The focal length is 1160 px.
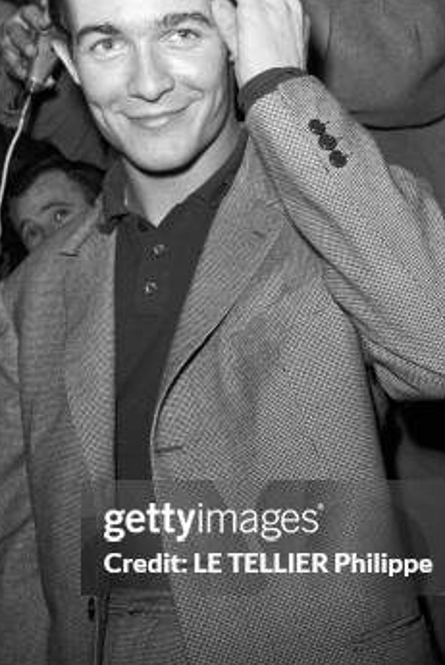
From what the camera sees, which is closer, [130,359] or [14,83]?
[130,359]

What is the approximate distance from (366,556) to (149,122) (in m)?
0.56

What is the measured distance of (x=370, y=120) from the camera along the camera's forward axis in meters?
1.66

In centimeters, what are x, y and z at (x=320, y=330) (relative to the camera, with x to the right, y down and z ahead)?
(11, 0, 125)

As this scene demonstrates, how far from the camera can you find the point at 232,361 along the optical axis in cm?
128

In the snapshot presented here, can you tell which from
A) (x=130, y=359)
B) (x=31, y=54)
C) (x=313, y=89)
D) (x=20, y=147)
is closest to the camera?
(x=313, y=89)

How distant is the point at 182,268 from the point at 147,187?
0.12m

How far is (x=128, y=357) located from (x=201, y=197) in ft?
0.71

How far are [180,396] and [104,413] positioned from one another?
0.12m

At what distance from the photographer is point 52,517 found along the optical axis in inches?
55.1

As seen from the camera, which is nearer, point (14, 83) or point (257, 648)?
point (257, 648)

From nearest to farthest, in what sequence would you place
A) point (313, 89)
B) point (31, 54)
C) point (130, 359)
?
point (313, 89) → point (130, 359) → point (31, 54)

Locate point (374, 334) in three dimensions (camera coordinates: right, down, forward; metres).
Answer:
(0.15, 0.00, 1.16)

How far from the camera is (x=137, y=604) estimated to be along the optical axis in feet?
4.34

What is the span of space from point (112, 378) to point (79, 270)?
0.18 meters

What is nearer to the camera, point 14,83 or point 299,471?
point 299,471

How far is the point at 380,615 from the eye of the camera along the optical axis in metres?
1.26

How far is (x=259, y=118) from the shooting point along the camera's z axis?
1.16 m

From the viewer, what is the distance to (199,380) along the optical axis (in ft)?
4.21

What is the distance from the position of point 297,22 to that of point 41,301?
0.50m

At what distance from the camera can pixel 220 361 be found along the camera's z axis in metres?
1.28

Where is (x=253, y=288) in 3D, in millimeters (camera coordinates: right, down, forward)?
(34, -49, 1294)

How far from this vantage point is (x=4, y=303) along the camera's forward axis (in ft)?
5.11
